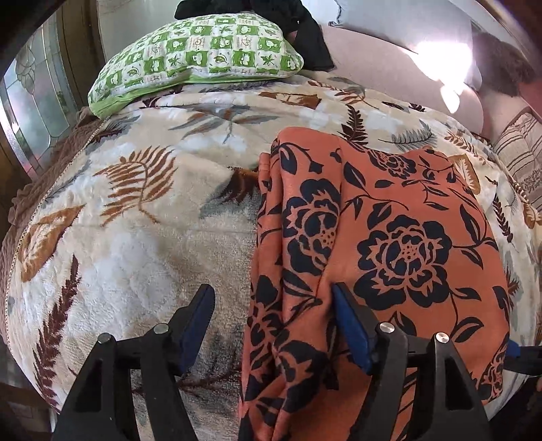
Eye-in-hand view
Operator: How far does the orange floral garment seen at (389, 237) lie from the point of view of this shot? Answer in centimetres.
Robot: 12.4 centimetres
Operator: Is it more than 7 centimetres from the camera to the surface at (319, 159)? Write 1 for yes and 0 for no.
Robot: 1
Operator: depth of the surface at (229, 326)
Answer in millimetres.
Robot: 130 millimetres
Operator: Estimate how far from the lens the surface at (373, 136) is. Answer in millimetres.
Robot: 292 millimetres
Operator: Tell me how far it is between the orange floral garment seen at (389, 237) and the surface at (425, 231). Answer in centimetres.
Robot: 3.7 centimetres
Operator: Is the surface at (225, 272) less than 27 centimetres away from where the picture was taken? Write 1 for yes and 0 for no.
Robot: 1
